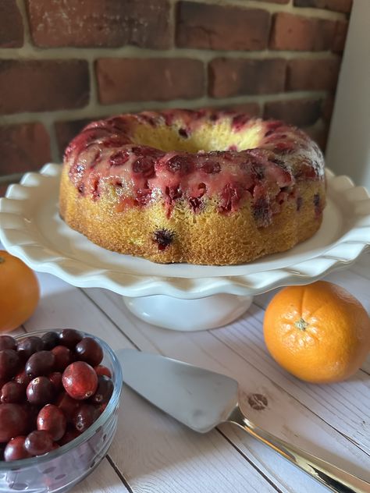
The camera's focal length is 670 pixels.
- How far back from the lens is the spot at pixel 194,215 (meters)? Format: JSON
- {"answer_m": 0.674}
- What distance separates the bundt cake at 193,186 from the camera (meters)? Format: JSON
- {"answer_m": 0.664}
- camera to the cake stand pedestal base at 189,311 distance pls
[meters] Format: JSON
- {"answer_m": 0.731}
- Looking at this photo, what's the depth of the red brick at 149,79 (meters)? Format: JSON
- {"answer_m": 0.978}
- Tell me if the spot at pixel 304,319 is nearer to the camera than 1 meter. Format: JSON
- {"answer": true}
- Could you estimate how far the spot at pixel 213,163 is from the camera (meters)? Format: JSON
- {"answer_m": 0.667}
- Depth of the spot at pixel 51,63 from the viewer (meters)? Format: JSON
- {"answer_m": 0.885}
